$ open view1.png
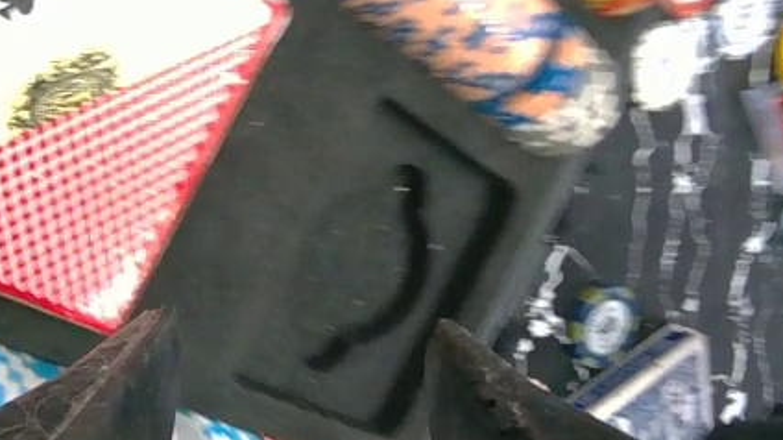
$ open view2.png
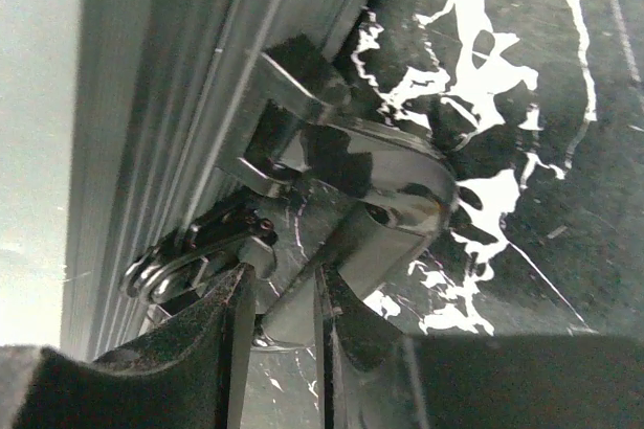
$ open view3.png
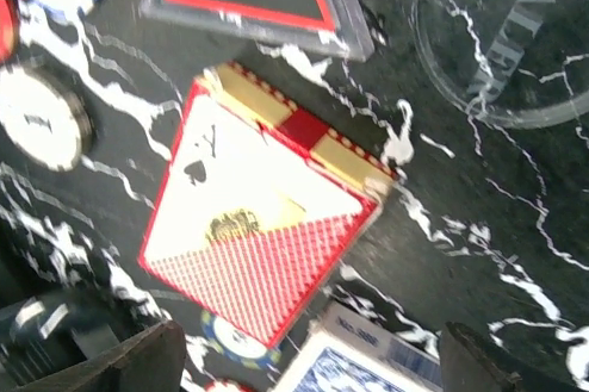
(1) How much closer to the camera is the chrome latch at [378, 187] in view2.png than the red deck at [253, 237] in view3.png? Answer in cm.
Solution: 6.1
